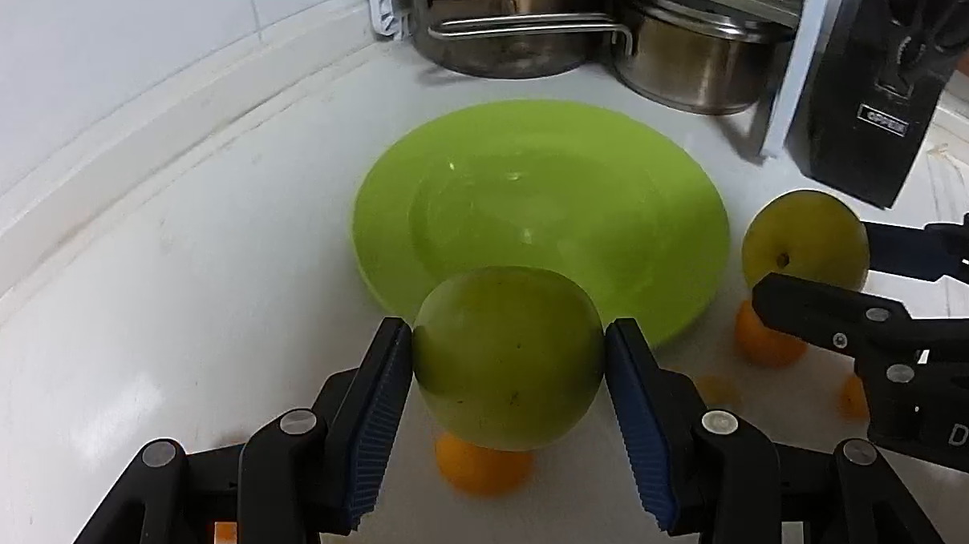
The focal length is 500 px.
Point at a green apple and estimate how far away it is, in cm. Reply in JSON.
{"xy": [506, 359], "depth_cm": 10.1}
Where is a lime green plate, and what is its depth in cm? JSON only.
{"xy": [538, 213], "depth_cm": 29.9}
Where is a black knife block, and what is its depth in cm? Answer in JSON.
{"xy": [891, 77], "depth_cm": 26.2}
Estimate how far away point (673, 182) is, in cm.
30.6
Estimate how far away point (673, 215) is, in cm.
28.9
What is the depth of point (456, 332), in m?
0.105
